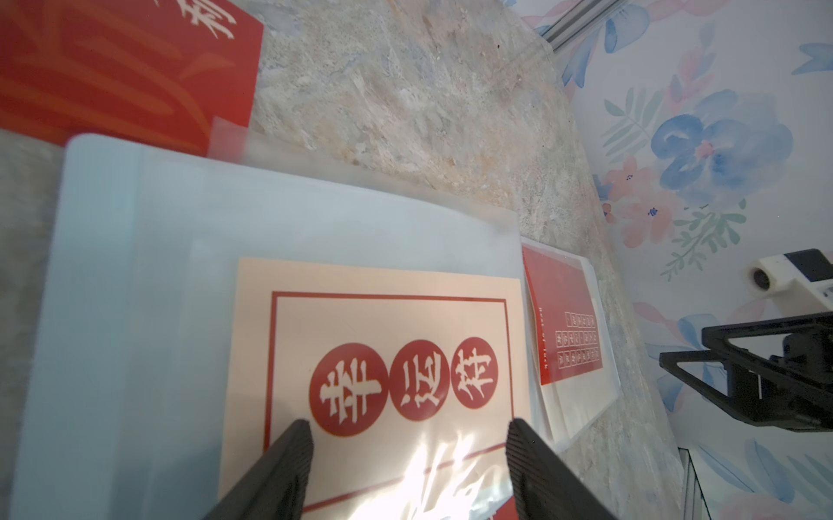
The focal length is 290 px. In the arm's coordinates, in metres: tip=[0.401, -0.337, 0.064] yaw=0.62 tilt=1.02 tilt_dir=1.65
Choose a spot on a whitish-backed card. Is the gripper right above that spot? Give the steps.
Whitish-backed card: pixel (386, 354)
Where the gripper would land: (365, 420)
Gap right in the picture ~ 0.008 m
Gap up in the picture ~ 0.024 m
Picture right, in the arm's axes = (cos(yaw), sin(yaw)) = (cos(0.62), sin(0.62)) = (0.814, 0.581)
Picture up, in the arm's axes = (-sin(yaw), cos(yaw)) = (-0.581, 0.814)
Move = gap right * picture right + gap up * picture up = 0.008 * (0.814, 0.581) + 0.024 * (-0.581, 0.814) = (-0.007, 0.024) m
Goal = tip + move = (0.401, -0.337) + (-0.007, 0.024) = (0.394, -0.313) m
Distance to move = sqrt((-0.007)**2 + 0.024**2) = 0.025 m
Lined up (within 0.02 m)? 0.025 >= 0.02, so no
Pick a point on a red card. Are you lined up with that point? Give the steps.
Red card: pixel (565, 315)
Where the gripper would land: (365, 420)
Gap right in the picture ~ 0.198 m
Gap up in the picture ~ 0.062 m
Picture right, in the arm's axes = (cos(yaw), sin(yaw)) = (cos(0.62), sin(0.62)) = (0.814, 0.581)
Picture up, in the arm's axes = (-sin(yaw), cos(yaw)) = (-0.581, 0.814)
Move = gap right * picture right + gap up * picture up = 0.198 * (0.814, 0.581) + 0.062 * (-0.581, 0.814) = (0.125, 0.166) m
Goal = tip + move = (0.401, -0.337) + (0.125, 0.166) = (0.526, -0.171) m
Distance to move = sqrt(0.125**2 + 0.166**2) = 0.208 m
Lined up (within 0.02 m)? 0.208 >= 0.02, so no
